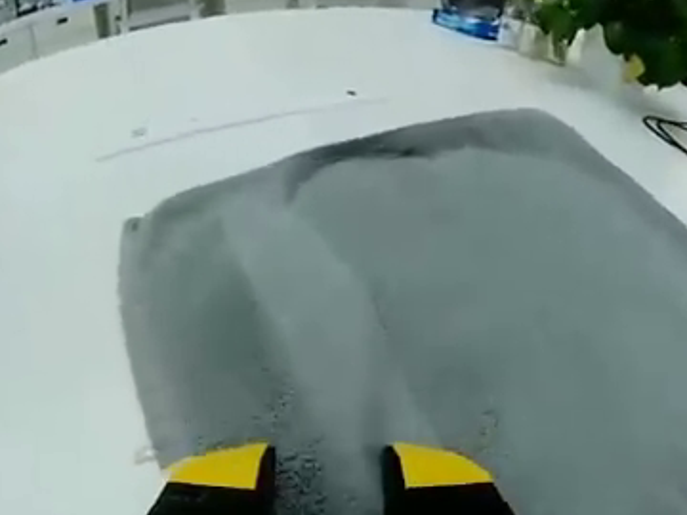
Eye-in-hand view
Q1. What is the distance between the camera and pixel (518, 60)? Use a full sentence.
A1. Looking through the camera, pixel (518, 60) is about 62.3 cm away.

Q2. What's the distance to pixel (262, 4) from the camera position? Use a full sentence.
A2. The camera is separated from pixel (262, 4) by 213.9 cm.

Q3. How far off is pixel (661, 479) from whoever took this picture? Use a full sentence.
A3. The distance between the lens and pixel (661, 479) is 11.4 cm.

Q4. Depth to pixel (44, 46), please. Use a full sentence.
A4. Relative to the camera, pixel (44, 46) sits at a depth of 160.3 cm.

Q5. Judging from the image, how far is pixel (44, 46) from pixel (661, 485)? Use a full sentence.
A5. From pixel (44, 46) to pixel (661, 485) it is 270.4 cm.

Q6. How far does the camera sit from pixel (445, 288)? Use a full sentence.
A6. The camera is separated from pixel (445, 288) by 19.2 cm.

